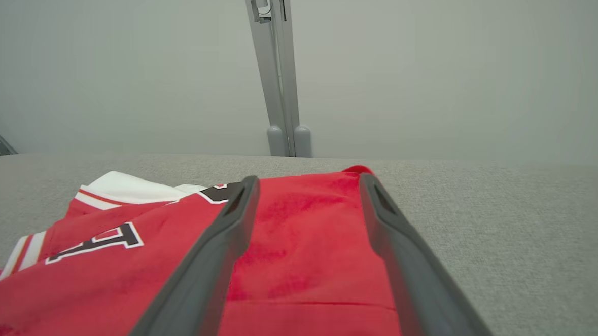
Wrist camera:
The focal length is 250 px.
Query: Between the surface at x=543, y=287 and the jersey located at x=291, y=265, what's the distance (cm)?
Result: About 19.3cm
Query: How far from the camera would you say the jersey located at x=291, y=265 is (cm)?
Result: About 17.0cm
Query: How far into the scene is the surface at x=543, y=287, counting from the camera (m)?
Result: About 0.182m
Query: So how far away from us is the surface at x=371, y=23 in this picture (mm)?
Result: About 430mm
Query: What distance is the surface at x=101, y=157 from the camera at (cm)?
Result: About 36.1cm
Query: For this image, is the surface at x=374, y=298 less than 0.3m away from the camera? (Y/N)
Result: Y
